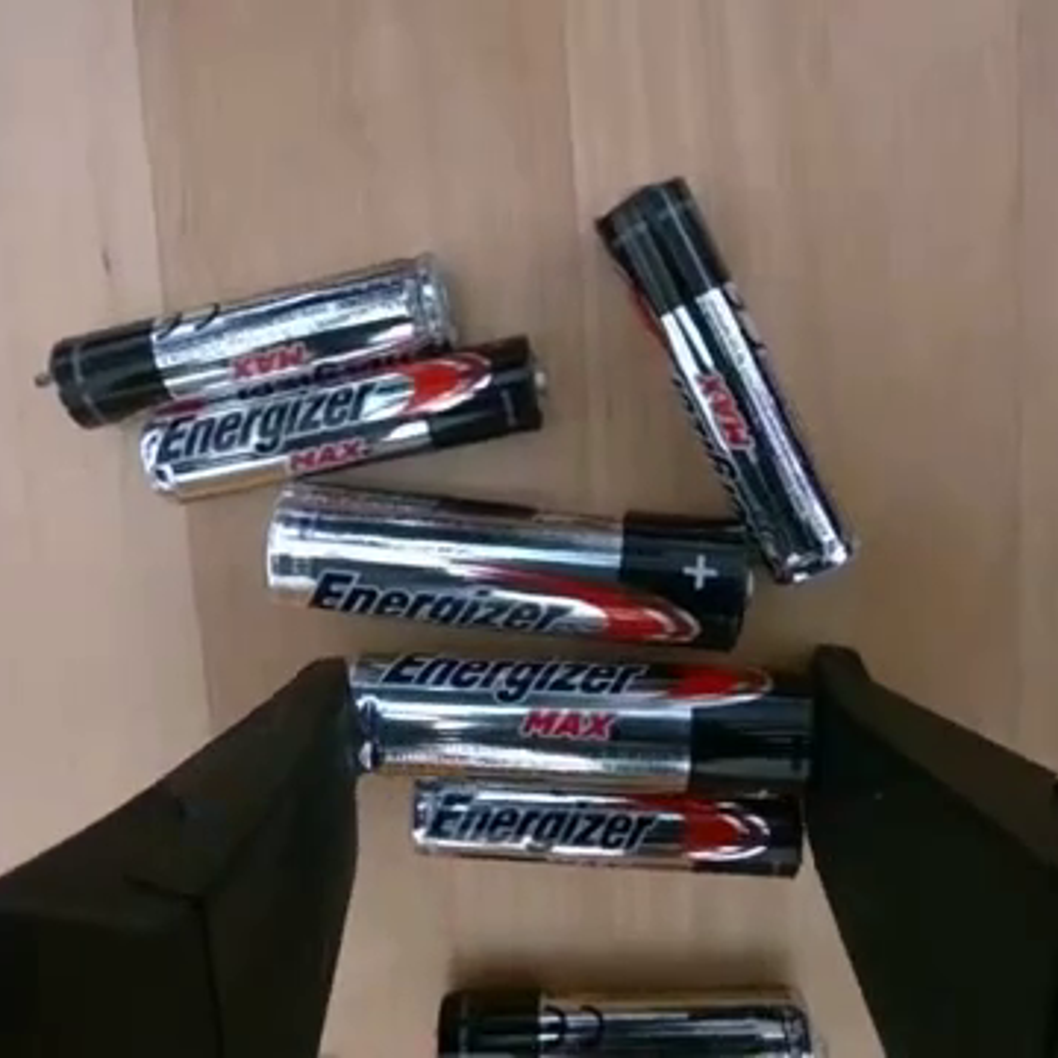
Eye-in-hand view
Query: If a scanner read the photo column by column starting from the left, which would it reach first: the silvery battery located at (668, 833) or the dark battery located at (465, 562)?
1: the dark battery 2: the silvery battery
Result: 1
Query: If the silvery battery located at (668, 833) had been mistakenly moved to exactly where the dark battery located at (465, 562) is, which way would it need to go back in the image, right or left?
1: left 2: right
Result: 2
Query: If the image is read out row by row starting from the top, is the dark battery located at (465, 562) reached after the silvery battery located at (668, 833)?
1: yes 2: no
Result: 2
